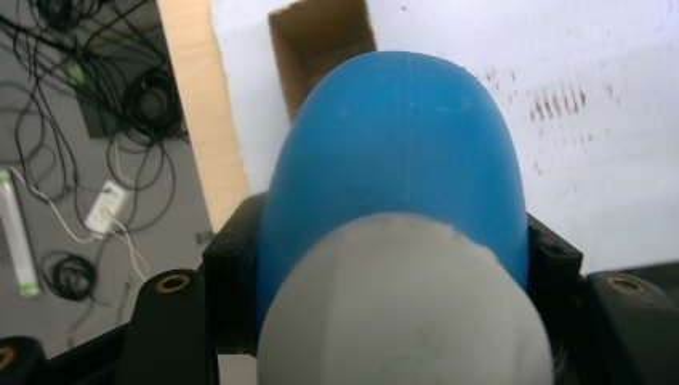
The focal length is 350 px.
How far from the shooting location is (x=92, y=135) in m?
1.304

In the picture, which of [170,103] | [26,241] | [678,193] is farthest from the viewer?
[26,241]

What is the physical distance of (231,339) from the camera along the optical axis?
2.97 inches

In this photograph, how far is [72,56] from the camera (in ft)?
4.233

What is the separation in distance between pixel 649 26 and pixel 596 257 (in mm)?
306

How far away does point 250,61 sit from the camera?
20.50 inches

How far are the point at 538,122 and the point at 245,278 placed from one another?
504 mm

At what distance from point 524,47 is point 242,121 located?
0.412 metres

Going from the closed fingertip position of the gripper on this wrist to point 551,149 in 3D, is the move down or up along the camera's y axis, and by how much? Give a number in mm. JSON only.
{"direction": "up", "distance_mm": 66}

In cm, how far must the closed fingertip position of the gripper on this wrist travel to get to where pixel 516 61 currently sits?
45.8

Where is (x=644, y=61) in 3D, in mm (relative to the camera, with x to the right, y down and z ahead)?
(393, -169, 446)

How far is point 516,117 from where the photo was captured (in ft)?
1.552

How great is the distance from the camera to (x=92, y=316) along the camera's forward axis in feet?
4.534

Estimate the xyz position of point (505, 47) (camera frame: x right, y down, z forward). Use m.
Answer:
(0.223, -0.196, 0.466)

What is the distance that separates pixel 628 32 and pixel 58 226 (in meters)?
1.777

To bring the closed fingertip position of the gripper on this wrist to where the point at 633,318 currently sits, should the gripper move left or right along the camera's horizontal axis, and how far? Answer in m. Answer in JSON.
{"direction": "right", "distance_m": 0.040}

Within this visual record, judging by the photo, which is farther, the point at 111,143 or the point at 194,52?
the point at 111,143

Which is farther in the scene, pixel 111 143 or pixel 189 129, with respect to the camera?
pixel 111 143

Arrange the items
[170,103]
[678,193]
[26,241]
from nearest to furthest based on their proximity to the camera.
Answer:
[678,193] < [170,103] < [26,241]

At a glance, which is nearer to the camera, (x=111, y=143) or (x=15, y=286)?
(x=111, y=143)

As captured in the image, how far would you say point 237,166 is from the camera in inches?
21.75

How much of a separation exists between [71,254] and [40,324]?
0.349 meters

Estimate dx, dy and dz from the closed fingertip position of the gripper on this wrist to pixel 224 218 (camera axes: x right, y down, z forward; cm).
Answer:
(-19.6, 3.5, 45.2)

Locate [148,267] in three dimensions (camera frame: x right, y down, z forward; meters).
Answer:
(-0.734, 0.283, 1.323)

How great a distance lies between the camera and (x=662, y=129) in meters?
0.451

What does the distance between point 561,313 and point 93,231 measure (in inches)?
63.85

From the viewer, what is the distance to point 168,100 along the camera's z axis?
1252mm
